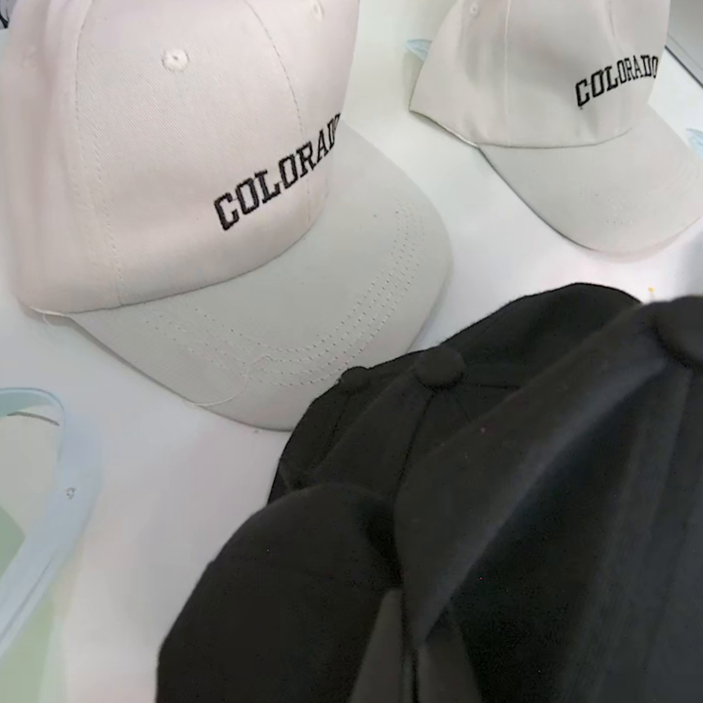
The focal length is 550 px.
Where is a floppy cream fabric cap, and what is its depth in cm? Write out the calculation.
Location: (221, 230)
Opposite edges: (15, 238), (339, 125)
Size in the image = sqrt((339 - 15)^2 + (238 - 125)^2) = 343 px
Actual size: about 14.4 cm
Distance from the camera = focal length * actual size / size in the image = 550 * 14.4 / 343 = 23.1 cm
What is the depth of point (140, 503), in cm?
22.3
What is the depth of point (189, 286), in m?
0.250
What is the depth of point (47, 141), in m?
0.204
